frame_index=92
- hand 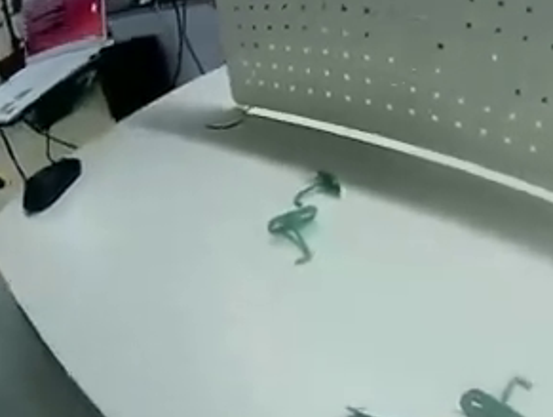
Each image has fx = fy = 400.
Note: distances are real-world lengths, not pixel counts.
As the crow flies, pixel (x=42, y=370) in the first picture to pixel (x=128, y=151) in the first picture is 13.2 inches.
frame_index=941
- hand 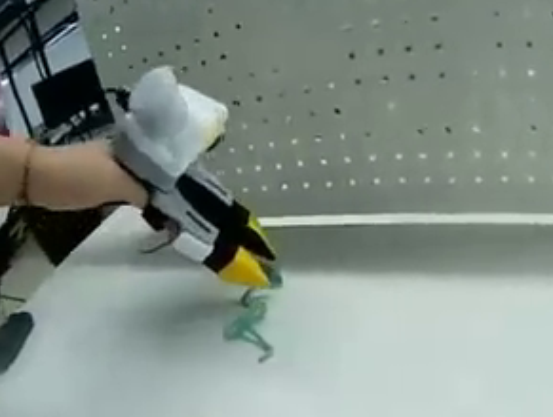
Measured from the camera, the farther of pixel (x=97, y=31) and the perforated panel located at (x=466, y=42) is pixel (x=97, y=31).
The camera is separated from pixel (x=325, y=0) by 12.5 inches.
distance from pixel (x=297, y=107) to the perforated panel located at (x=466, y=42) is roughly 6.7 inches
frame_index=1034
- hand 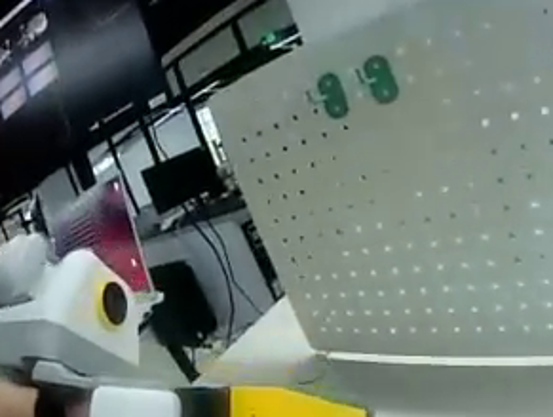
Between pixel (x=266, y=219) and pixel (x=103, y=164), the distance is 222.9 inches.
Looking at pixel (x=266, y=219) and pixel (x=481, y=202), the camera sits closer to pixel (x=481, y=202).
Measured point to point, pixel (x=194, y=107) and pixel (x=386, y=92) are 186.1 inches apart.
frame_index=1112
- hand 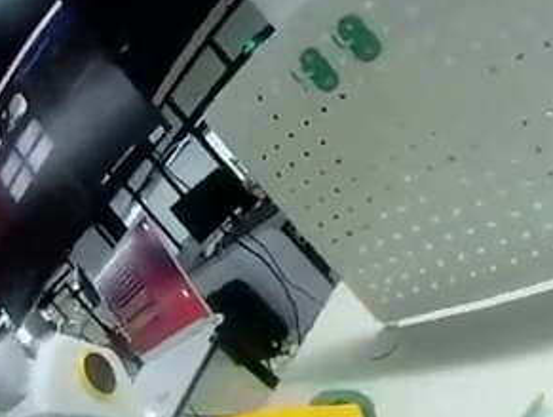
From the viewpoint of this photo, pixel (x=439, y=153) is 13.4 inches away.
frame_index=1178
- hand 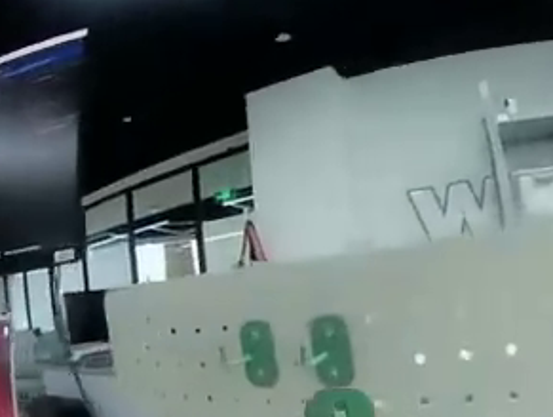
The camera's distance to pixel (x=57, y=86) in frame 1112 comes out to 24.6 inches.
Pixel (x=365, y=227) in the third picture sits 15.9 inches from the camera.
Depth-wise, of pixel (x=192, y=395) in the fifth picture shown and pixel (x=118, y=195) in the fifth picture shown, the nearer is pixel (x=192, y=395) in the fifth picture shown.
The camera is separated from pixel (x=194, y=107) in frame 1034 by 188.4 inches.
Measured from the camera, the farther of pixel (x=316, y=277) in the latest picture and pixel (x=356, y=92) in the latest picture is pixel (x=356, y=92) in the latest picture.
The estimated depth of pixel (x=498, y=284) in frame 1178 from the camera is 7.2 inches.
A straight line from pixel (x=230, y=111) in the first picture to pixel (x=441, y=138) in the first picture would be 12.3 inches long.
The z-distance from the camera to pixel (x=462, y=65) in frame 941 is 11.7 inches.
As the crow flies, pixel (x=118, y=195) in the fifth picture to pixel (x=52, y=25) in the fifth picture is 115.7 inches.
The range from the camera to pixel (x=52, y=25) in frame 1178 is 84.9 inches.
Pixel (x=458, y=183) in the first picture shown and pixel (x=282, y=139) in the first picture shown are 8.4 inches apart.
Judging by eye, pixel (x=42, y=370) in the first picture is 10.7 inches from the camera.
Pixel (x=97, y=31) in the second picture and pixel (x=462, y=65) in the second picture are 16.1 inches apart.
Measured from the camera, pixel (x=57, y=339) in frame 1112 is 6.8 inches away.
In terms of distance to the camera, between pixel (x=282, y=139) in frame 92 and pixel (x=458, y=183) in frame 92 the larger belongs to pixel (x=282, y=139) in frame 92.
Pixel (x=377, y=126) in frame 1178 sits 109.7 inches from the camera.
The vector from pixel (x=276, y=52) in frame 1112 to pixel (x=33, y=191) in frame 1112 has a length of 22.6 inches.
